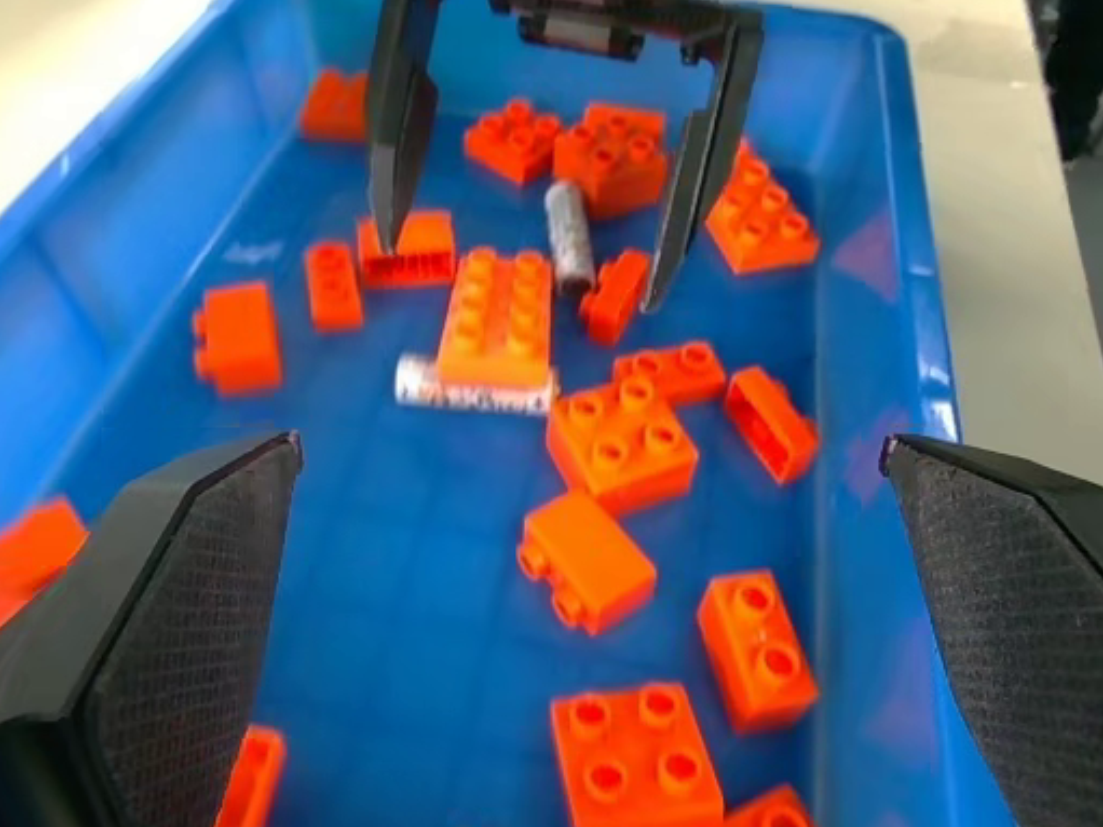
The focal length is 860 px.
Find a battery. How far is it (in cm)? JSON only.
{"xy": [417, 376], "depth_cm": 23.9}
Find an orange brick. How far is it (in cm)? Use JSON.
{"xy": [637, 771], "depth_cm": 17.4}
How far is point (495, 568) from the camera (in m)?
0.22
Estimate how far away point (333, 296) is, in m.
0.26
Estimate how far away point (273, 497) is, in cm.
9.2
